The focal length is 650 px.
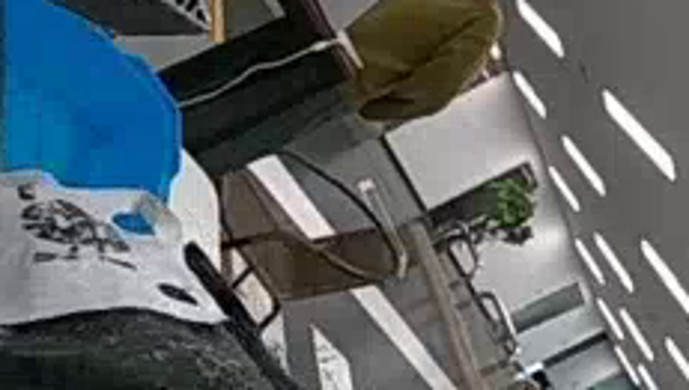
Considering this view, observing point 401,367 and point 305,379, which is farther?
point 401,367

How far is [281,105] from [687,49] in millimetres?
3487

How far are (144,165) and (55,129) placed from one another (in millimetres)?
99

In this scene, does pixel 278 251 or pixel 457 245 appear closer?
pixel 278 251

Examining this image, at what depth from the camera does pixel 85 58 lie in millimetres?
683

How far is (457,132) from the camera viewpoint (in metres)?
8.514

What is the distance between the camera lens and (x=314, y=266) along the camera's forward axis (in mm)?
2054

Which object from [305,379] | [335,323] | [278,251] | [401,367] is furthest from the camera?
[401,367]

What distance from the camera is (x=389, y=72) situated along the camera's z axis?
1.762 meters

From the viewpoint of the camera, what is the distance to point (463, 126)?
8.498m

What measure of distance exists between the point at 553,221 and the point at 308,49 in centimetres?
766.8

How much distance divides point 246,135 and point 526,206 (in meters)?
7.421

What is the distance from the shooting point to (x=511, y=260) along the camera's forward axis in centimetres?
860.7

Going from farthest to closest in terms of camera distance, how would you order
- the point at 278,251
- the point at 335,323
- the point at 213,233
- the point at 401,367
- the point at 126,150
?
the point at 401,367
the point at 335,323
the point at 278,251
the point at 213,233
the point at 126,150

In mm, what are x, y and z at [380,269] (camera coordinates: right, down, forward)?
(122, 242, 2105)

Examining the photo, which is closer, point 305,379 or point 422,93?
point 422,93

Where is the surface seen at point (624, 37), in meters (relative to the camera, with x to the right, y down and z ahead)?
(2.261, -1.284, 4.973)

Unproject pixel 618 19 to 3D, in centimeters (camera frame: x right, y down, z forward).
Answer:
(218.1, -140.8, 490.8)

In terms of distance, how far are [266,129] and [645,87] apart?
432.5cm

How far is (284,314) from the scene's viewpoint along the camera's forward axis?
321.6 centimetres

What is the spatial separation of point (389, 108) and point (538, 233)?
7.207 meters

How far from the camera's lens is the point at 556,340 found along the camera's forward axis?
348.28 inches

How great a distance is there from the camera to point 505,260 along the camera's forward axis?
338.41 inches
